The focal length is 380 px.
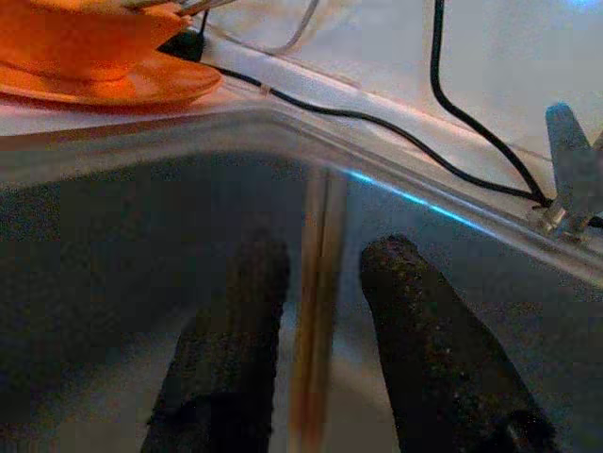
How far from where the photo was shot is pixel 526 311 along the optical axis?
0.854 ft

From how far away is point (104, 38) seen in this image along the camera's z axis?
0.241m

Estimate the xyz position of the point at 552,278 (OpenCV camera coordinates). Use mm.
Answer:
(168, 37, 248)

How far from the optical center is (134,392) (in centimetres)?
26.9

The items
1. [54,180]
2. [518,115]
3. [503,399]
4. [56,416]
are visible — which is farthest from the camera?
[518,115]

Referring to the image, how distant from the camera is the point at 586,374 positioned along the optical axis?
9.90 inches

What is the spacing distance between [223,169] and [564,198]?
0.228 m

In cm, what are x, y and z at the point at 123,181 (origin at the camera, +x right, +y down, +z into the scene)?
(-9.9, -2.3, 21.3)

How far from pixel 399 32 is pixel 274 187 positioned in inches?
7.32

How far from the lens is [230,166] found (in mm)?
271

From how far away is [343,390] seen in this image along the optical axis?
32.3 cm

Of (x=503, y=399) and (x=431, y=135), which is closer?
(x=503, y=399)

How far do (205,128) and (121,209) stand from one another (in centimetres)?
9.2

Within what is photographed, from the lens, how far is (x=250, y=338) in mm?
65

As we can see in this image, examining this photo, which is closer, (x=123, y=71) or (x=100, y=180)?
(x=100, y=180)

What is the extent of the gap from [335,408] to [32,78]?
1.084 feet

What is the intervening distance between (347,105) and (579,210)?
0.718 feet

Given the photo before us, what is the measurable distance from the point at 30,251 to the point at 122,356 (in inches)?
4.53

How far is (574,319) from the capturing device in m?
0.247

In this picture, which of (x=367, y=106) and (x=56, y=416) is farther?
(x=367, y=106)

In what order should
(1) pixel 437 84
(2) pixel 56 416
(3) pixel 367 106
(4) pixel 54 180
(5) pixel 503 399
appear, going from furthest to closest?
(3) pixel 367 106 > (1) pixel 437 84 > (2) pixel 56 416 > (4) pixel 54 180 > (5) pixel 503 399

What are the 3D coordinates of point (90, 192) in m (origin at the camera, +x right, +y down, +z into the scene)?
(-0.110, -0.016, 0.199)

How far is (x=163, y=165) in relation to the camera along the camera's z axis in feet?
0.764
